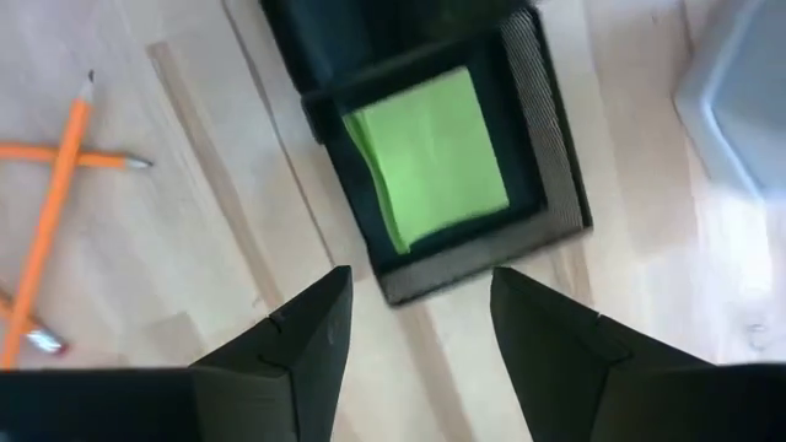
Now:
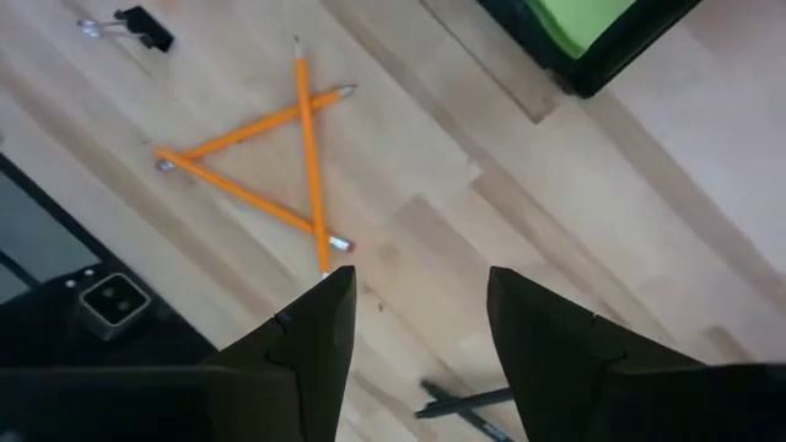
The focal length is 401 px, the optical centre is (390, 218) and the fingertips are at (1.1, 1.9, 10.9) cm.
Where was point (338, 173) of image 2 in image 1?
[86, 257]
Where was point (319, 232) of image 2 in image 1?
[18, 317]
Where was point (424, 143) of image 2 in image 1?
[214, 260]
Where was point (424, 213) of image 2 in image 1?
[183, 334]
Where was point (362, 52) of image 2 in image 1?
[177, 131]
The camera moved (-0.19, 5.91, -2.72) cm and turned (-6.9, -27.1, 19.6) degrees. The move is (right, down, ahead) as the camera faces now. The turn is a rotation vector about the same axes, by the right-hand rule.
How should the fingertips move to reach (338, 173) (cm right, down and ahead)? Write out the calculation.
In image 1: (86, 257)
Lens distortion: small
Without the rotation = (86, 257) rotated by (6.9, 27.1, -19.6) degrees = (334, 258)
Shift in y = 258 - 173 = 85 px
Pixels from centre = 258 - 218 = 40 px
Depth = (focal length * move down - pixels from centre * move ahead) / shift = (401 * 5.91 - 40 * (-2.72)) / 85 = (2369.91 - (-108.8)) / 85 = 2478.71 / 85 = 29.2 cm
Right of the camera = (x - centre x) * depth / focal length = (338 - 390) * 29.2 / 401 = -3.8 cm
Down from the camera = (y - centre y) * depth / focal length = (173 - 218) * 29.2 / 401 = -3.3 cm
From the fingertips = (right, down, depth) - fingertips = (-3.8, -3.3, 29.2) - (1.1, 1.9, 10.9) = (-4.9, -5.2, 18.3) cm
Between the fingers? no
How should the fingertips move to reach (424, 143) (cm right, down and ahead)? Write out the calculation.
In image 1: (214, 260)
Lens distortion: small
Without the rotation = (214, 260) rotated by (6.9, 27.1, -19.6) degrees = (425, 231)
Shift in y = 231 - 143 = 88 px
Pixels from centre = 231 - 218 = 13 px
Depth = (focal length * move down - pixels from centre * move ahead) / shift = (401 * 5.91 - 13 * (-2.72)) / 88 = (2369.91 - (-35.36)) / 88 = 2405.27 / 88 = 27.3 cm
Right of the camera = (x - centre x) * depth / focal length = (424 - 390) * 27.3 / 401 = 2.3 cm
Down from the camera = (y - centre y) * depth / focal length = (143 - 218) * 27.3 / 401 = -5.1 cm
From the fingertips = (right, down, depth) - fingertips = (2.3, -5.1, 27.3) - (1.1, 1.9, 10.9) = (1.2, -7.0, 16.4) cm
Between the fingers? no
